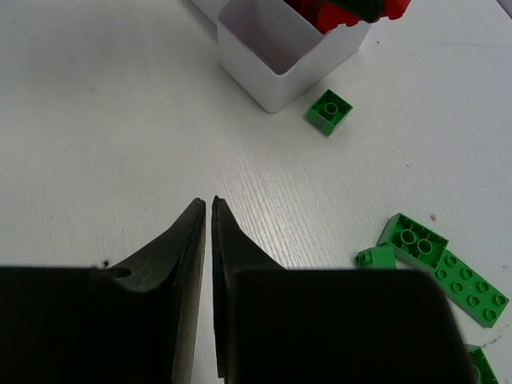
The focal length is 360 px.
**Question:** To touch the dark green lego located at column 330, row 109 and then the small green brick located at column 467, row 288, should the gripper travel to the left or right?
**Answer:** right

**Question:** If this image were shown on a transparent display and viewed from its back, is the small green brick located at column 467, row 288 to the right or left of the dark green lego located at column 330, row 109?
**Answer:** left

